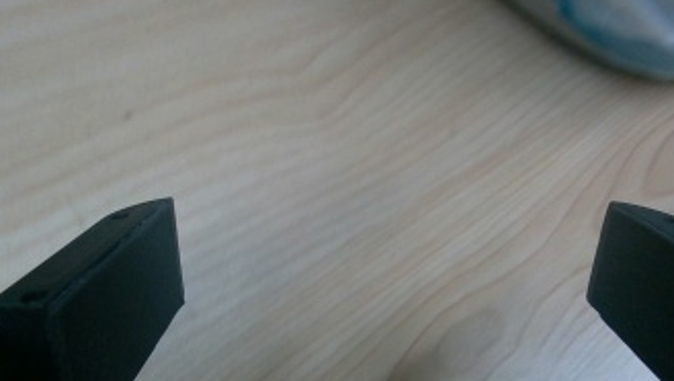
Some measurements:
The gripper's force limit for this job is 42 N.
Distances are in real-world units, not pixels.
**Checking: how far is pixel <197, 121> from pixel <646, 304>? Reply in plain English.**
My estimate is 0.15 m.

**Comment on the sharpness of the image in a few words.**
Soft and somewhat blurry.

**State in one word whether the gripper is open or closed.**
Open

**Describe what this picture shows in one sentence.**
A pale wood-grain surface seen between two dark gripper fingers, with part of a blurry blue and whitish-grey object at the top right.

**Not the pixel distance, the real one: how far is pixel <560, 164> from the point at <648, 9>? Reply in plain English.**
Just about 0.06 m.

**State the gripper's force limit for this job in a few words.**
42 N

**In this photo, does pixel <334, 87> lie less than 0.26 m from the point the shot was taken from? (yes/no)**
yes

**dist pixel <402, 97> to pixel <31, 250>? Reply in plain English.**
Somewhere around 0.14 m.

